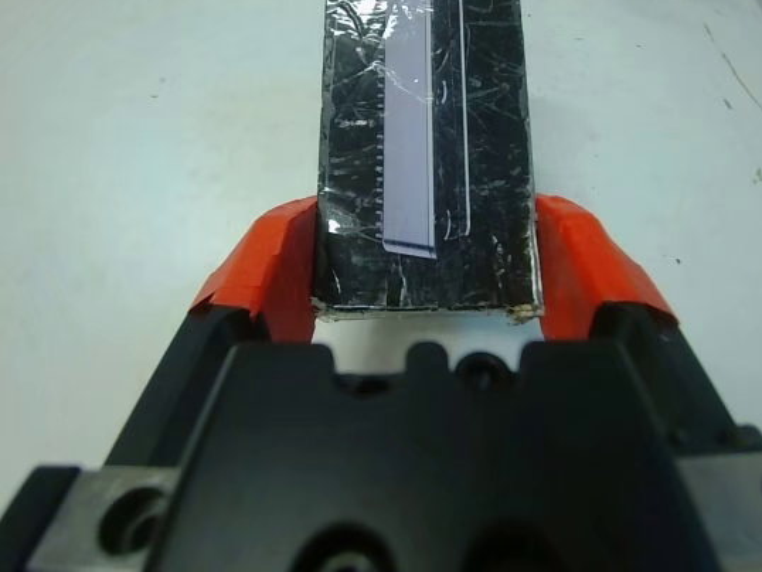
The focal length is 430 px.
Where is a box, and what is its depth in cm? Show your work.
Position in the image: (427, 190)
Edges: (322, 119), (527, 119)
Span in pixels = 527 - 322 = 205 px
Actual span ≈ 5.7 cm
Depth = focal length · actual span / span in pixels = 430 · 5.7 / 205 = 12.0 cm
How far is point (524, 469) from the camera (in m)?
0.045
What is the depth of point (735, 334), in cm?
16.1
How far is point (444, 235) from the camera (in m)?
0.111
